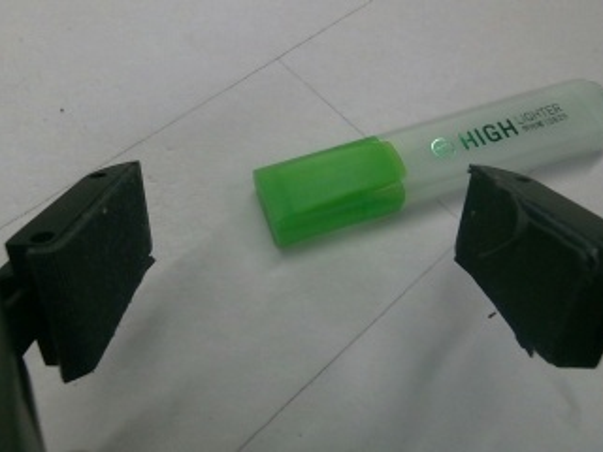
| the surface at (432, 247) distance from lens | 0.128 meters |
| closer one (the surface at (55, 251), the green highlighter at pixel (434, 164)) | The surface at (55, 251) |
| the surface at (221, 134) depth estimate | 0.140 meters |
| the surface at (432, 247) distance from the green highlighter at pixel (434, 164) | 0.025 meters |
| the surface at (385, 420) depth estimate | 0.107 meters |
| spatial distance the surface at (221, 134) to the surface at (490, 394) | 0.113 meters |
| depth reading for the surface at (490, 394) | 0.111 meters |
